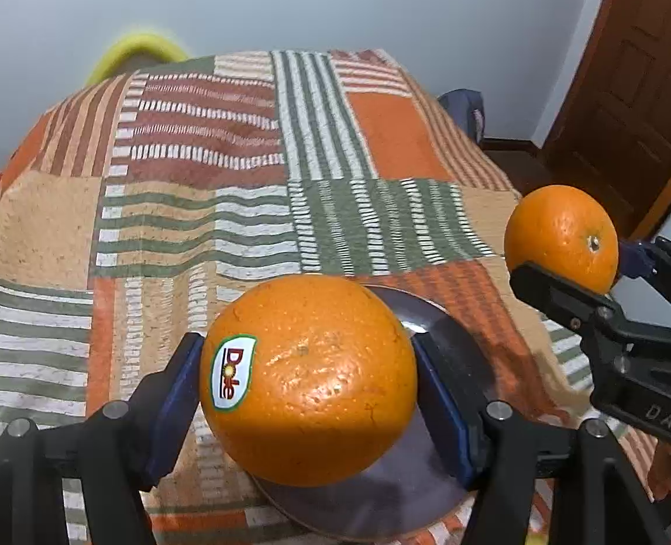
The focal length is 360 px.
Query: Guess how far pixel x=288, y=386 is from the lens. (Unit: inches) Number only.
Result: 3.2
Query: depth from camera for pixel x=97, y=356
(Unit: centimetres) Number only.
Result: 23.6
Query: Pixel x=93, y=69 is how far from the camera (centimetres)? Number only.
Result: 82.9
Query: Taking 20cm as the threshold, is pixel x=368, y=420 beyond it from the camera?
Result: No
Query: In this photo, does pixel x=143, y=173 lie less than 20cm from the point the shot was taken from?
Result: No
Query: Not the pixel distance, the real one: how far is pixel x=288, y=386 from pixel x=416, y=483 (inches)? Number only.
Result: 7.4
